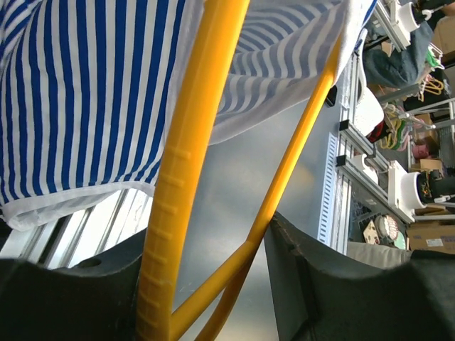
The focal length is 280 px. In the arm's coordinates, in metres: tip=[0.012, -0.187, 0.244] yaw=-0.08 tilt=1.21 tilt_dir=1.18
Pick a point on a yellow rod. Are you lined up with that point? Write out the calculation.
Yellow rod: pixel (218, 317)
Going straight down, the gripper lands at: (225, 209)
Offset right in the picture ~ -0.014 m
Offset up in the picture ~ -0.049 m
Picture right, in the arm's axes = (cos(yaw), sin(yaw)) = (cos(-0.08), sin(-0.08)) = (0.997, -0.080)
Picture up, in the arm's axes = (-sin(yaw), cos(yaw)) = (0.080, 0.997)
Move = offset right * picture right + offset up * picture up = -0.014 * (0.997, -0.080) + (-0.049) * (0.080, 0.997) = (-0.018, -0.048) m
New position = tip + move = (0.012, -0.187) + (-0.018, -0.048) = (-0.006, -0.235) m
Distance to move = sqrt((-0.018)**2 + (-0.048)**2) = 0.051 m
Lined up (within 0.02 m)? 0.051 >= 0.02, so no
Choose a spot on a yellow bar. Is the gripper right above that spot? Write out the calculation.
Yellow bar: pixel (220, 26)
Going straight down, the gripper lands at: (225, 209)
Offset right in the picture ~ -0.063 m
Offset up in the picture ~ 0.029 m
Picture right, in the arm's axes = (cos(yaw), sin(yaw)) = (cos(-0.08), sin(-0.08)) = (0.997, -0.080)
Picture up, in the arm's axes = (-sin(yaw), cos(yaw)) = (0.080, 0.997)
Move = offset right * picture right + offset up * picture up = -0.063 * (0.997, -0.080) + 0.029 * (0.080, 0.997) = (-0.060, 0.034) m
New position = tip + move = (0.012, -0.187) + (-0.060, 0.034) = (-0.048, -0.153) m
Distance to move = sqrt((-0.060)**2 + 0.034**2) = 0.069 m
Lined up (within 0.02 m)? 0.069 >= 0.02, so no
